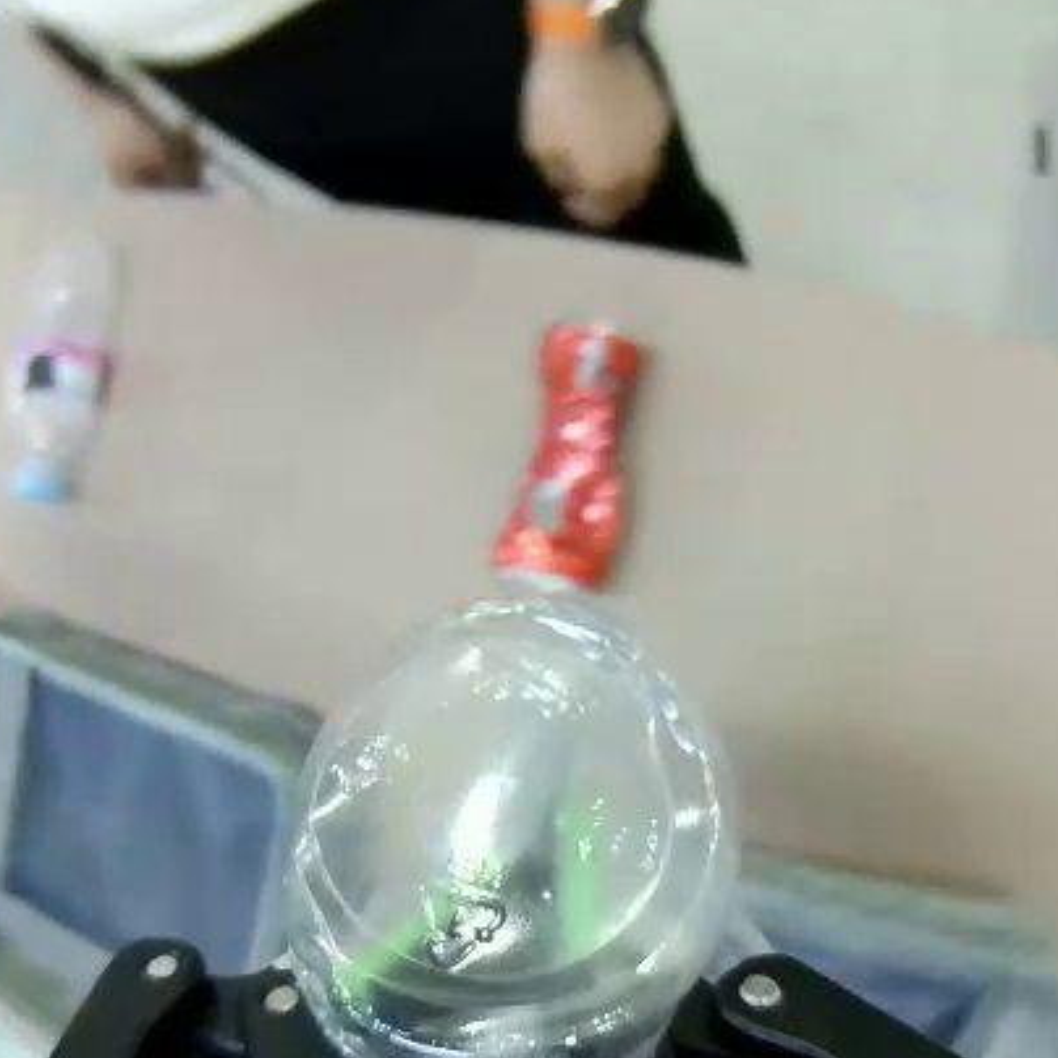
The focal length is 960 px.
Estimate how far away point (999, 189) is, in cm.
120.4
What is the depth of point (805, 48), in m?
1.304
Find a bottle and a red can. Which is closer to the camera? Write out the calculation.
Bottle: pixel (58, 375), depth ≈ 52.3 cm
Red can: pixel (566, 525), depth ≈ 42.4 cm
Comparison: 42.4 < 52.3
Answer: red can
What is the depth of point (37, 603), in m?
0.576
